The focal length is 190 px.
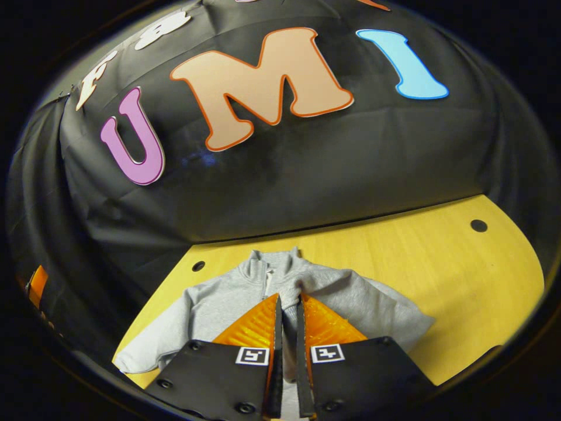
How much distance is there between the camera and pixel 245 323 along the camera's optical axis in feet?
0.286

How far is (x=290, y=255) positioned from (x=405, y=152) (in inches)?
16.02

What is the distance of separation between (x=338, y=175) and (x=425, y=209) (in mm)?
309

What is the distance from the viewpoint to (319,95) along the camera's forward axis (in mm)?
332

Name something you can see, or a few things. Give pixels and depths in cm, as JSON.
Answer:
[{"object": "wooden table", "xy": [437, 263], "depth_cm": 27.8}]

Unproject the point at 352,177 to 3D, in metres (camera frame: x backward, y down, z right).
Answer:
(-0.423, -0.091, 0.172)

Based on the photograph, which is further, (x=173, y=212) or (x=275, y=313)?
(x=173, y=212)

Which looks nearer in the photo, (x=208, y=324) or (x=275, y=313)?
(x=275, y=313)

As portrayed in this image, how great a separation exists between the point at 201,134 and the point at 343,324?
1.609ft

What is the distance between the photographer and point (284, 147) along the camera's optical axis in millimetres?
411

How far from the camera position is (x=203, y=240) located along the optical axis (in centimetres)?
63.4

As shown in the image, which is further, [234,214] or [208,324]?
[234,214]

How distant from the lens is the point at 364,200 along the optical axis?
1.480 ft

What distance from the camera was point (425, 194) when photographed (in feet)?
1.309

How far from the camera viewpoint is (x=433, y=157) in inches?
13.32

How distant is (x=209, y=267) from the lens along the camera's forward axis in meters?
0.546

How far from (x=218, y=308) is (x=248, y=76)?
1.977ft

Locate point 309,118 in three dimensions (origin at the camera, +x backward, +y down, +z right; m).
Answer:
(-0.366, -0.231, 0.062)
